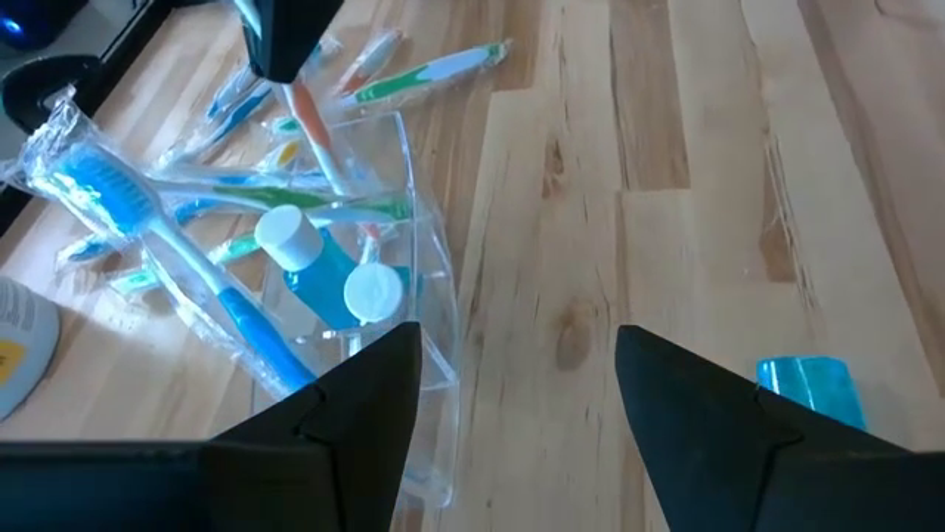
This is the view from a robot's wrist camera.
In the left-right direction, the handle located at column 254, row 325 is displaced from the claw by 0.098 m left.
Judging by the wrist camera, the tool tip reaches alignment with the toothbrush located at column 104, row 182 by moving up.
With respect to the gripper tips, the lateral displacement of the toothbrush located at column 104, row 182 is 0.131 m left.
